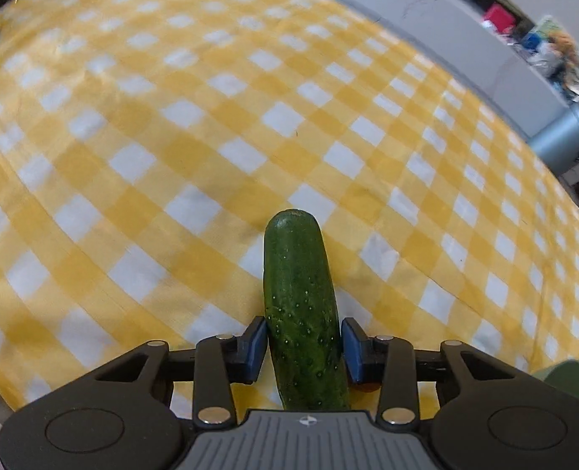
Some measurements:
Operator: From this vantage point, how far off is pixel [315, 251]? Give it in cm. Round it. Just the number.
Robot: 16
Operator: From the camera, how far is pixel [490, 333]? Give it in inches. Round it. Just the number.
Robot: 9
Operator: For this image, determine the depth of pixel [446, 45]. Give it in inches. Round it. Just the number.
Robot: 47
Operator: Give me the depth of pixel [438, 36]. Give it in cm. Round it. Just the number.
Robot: 119
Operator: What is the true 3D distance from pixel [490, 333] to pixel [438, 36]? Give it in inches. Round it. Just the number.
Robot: 61
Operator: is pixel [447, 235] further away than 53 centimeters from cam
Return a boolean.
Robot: False
